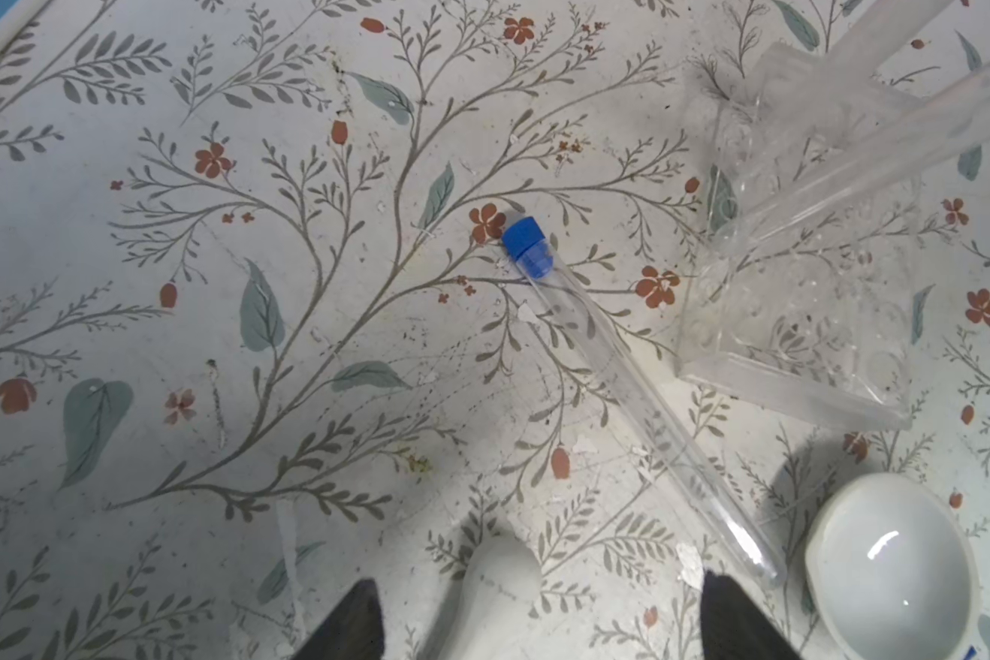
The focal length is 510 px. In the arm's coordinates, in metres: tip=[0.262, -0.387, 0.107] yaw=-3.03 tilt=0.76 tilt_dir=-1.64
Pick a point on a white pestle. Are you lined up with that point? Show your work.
White pestle: pixel (503, 572)
Going straight down, the gripper lands at: (498, 554)
Error right in the picture ~ 0.000 m
Error up in the picture ~ -0.005 m
Picture right, in the arm's axes = (cos(yaw), sin(yaw)) = (cos(-3.03), sin(-3.03)) = (-0.994, -0.111)
Picture up, in the arm's axes = (-sin(yaw), cos(yaw)) = (0.111, -0.994)
Move = error right * picture right + error up * picture up = 0.000 * (-0.994, -0.111) + (-0.005) * (0.111, -0.994) = (-0.001, 0.005) m
Target = tip + move = (0.262, -0.387) + (-0.001, 0.005) = (0.261, -0.382) m
Distance to move = sqrt((-0.001)**2 + 0.005**2) = 0.005 m
Lined up (within 0.02 m)? 0.005 < 0.02, so yes
